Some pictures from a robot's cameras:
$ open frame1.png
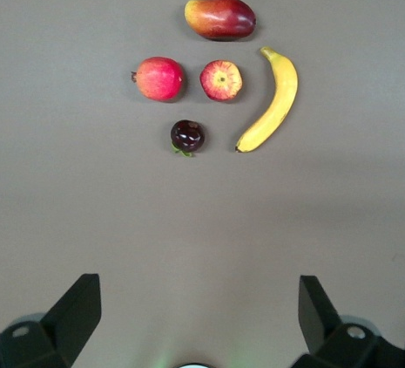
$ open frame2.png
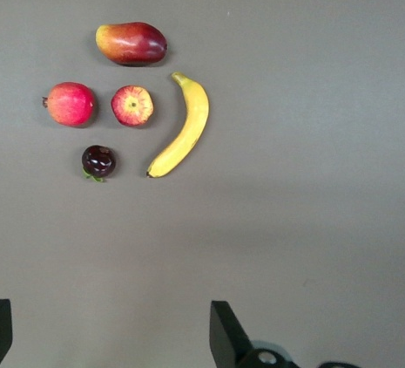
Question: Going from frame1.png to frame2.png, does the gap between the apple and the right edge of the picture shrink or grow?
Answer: grow

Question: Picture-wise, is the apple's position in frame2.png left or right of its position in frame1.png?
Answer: left

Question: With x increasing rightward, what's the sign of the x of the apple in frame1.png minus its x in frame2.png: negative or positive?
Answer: positive

